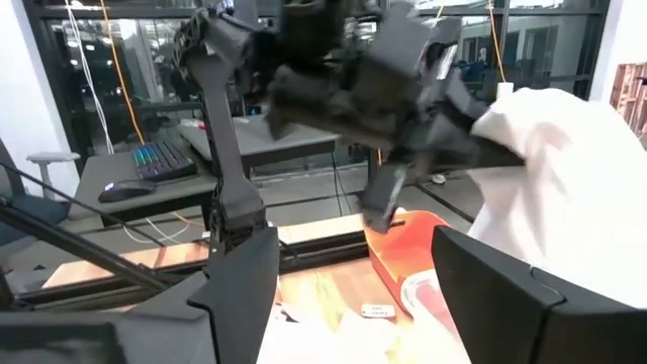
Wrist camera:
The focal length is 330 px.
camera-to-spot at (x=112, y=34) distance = 3.0 metres.
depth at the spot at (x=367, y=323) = 0.5 metres.
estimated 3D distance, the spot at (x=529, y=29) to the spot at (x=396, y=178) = 4.5 metres.
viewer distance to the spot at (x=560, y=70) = 4.0 metres.
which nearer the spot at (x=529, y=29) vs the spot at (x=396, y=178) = The spot at (x=396, y=178).
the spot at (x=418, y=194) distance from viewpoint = 3.0 metres.
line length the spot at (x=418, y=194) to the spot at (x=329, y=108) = 2.9 metres.
